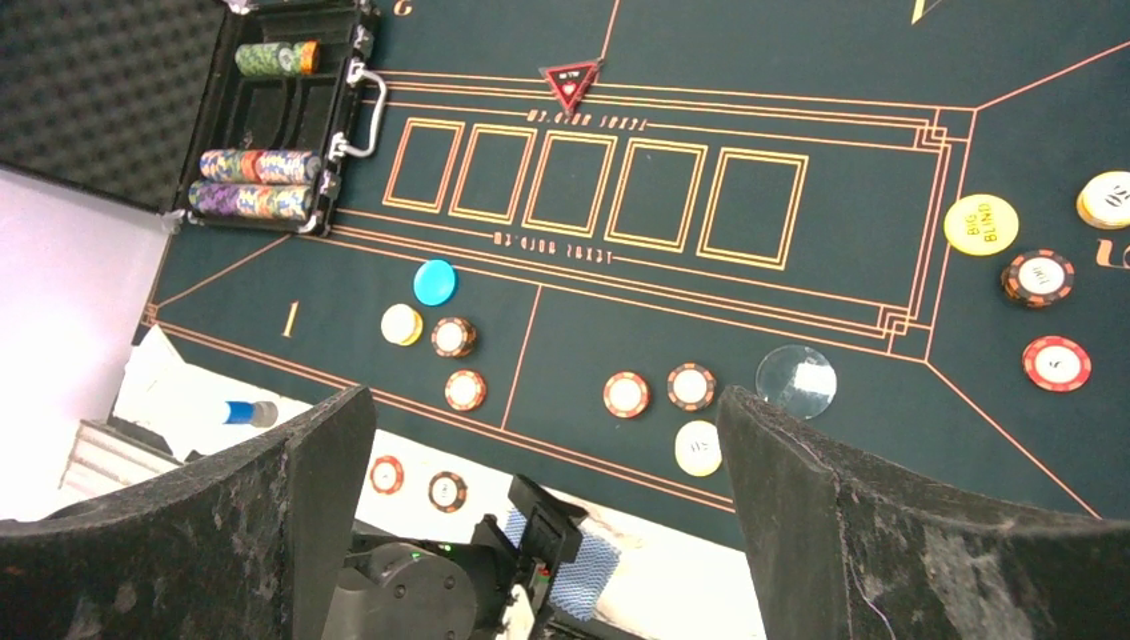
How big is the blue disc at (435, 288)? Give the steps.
Real size ≈ 5.0 cm
Endpoints: (435, 260), (435, 306)
Apparent size = 306 - 260 = 46 px
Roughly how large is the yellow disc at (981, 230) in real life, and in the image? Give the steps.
Real size ≈ 5.0 cm
Endpoints: (981, 195), (981, 255)
Apparent size = 255 - 195 = 60 px
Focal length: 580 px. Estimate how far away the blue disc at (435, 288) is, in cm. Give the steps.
Depth = focal length · real size / apparent size = 580 · 5.0 / 46 = 63.0 cm
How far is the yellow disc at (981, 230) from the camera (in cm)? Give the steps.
Depth = focal length · real size / apparent size = 580 · 5.0 / 60 = 48.3 cm
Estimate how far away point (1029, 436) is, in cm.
43.1
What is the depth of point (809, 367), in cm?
48.9
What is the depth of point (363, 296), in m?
0.658
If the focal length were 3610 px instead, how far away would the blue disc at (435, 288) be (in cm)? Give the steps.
Depth = focal length · real size / apparent size = 3610 · 5.0 / 46 = 392.4 cm
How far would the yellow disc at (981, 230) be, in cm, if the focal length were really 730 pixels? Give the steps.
Depth = focal length · real size / apparent size = 730 · 5.0 / 60 = 60.8 cm
